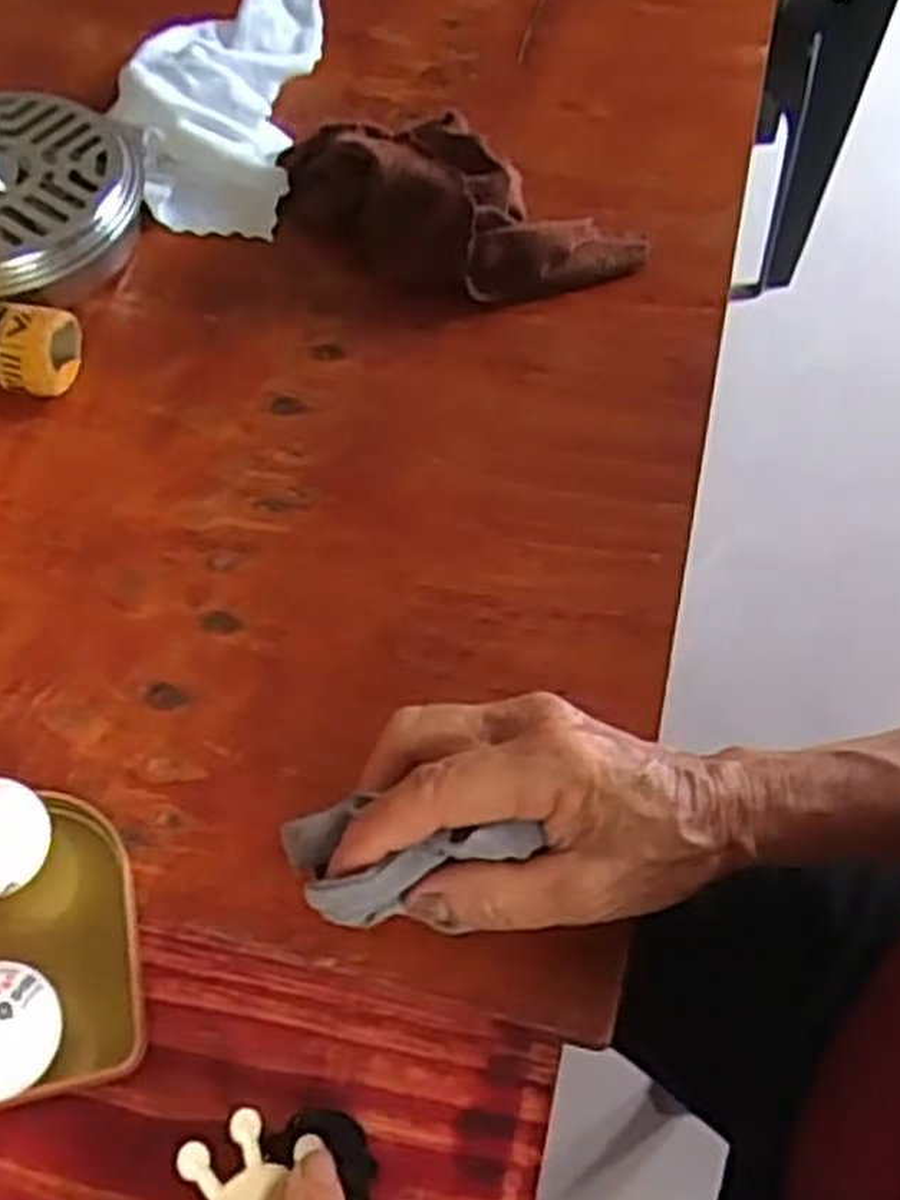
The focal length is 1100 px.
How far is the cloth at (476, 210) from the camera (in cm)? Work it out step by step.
Opposite edges: (279, 161), (647, 257)
Real size ≈ 18.7 cm
Size in pixels = sqrt((647 - 279)^2 + (257 - 161)^2) = 380 px
Distance = focal length * real size / size in pixels = 1100 * 18.7 / 380 = 54.1 cm
